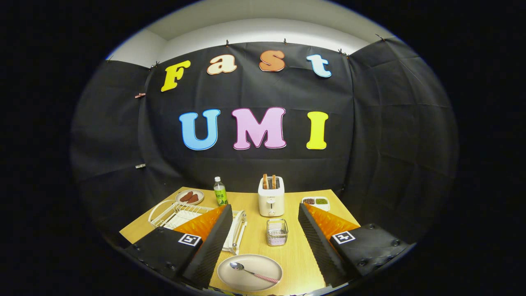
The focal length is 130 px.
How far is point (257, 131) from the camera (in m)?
0.850
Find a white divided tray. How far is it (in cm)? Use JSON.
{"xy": [319, 202], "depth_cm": 66.2}
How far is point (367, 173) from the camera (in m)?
0.816
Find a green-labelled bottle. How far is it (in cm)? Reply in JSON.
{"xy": [220, 191], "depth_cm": 62.2}
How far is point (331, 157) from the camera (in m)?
0.928
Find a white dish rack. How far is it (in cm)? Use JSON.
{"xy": [181, 214], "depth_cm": 50.7}
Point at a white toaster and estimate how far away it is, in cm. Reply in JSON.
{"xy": [271, 196], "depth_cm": 55.3}
